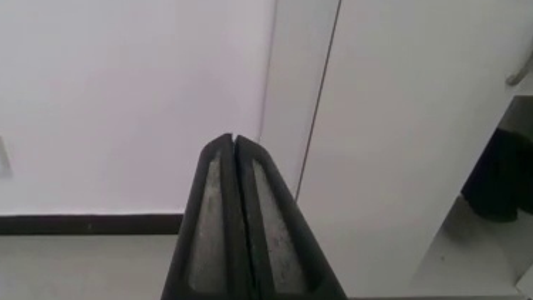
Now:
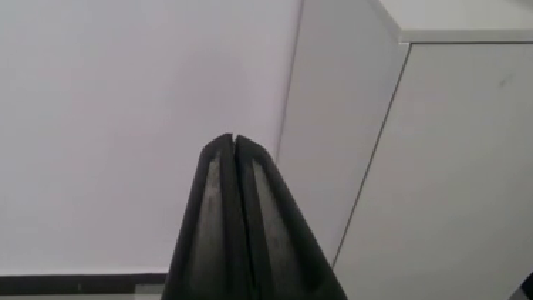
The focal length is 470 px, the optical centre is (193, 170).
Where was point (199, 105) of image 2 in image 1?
[196, 52]
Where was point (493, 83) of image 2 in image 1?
out of view
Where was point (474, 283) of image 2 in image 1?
[422, 187]
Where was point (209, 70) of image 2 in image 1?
[205, 19]
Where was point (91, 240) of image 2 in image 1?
[102, 181]
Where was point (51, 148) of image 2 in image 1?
[70, 90]
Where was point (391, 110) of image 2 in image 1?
[339, 18]
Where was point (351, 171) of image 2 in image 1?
[314, 77]
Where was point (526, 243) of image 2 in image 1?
[460, 147]
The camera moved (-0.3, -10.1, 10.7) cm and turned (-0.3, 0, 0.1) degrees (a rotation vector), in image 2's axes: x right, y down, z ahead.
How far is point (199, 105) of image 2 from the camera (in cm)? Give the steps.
Match in image 1: (196, 52)
Lens distortion: small
Corrected for the turn = (196, 52) rotated by (0.3, 0, -0.1) degrees = (196, 49)
Shift in y = 49 − 105 = -56 px
Pixels from centre = 49 − 170 = -121 px
Depth = (focal length × move down − pixels from centre × move ahead) ÷ shift = (470 × (-10.1) − (-121) × 10.7) ÷ (-56) = (-4747 − (-1294.7)) ÷ (-56) = -3452.3 ÷ (-56) = 61.6 cm
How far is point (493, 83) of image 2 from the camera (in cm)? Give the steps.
Match in image 1: out of view, so can't triangulate
Depth ≈ 31.4 cm
